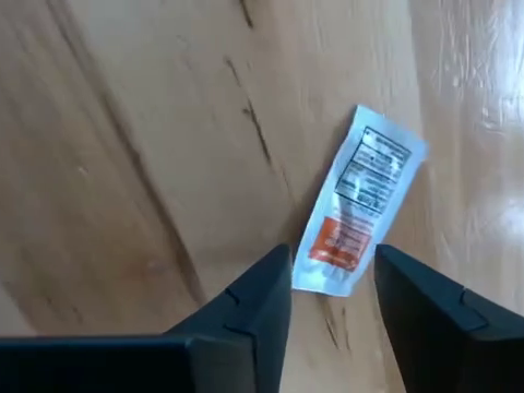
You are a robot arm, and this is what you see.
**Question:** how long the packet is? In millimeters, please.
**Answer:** 65 mm

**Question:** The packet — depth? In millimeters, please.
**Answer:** 122 mm

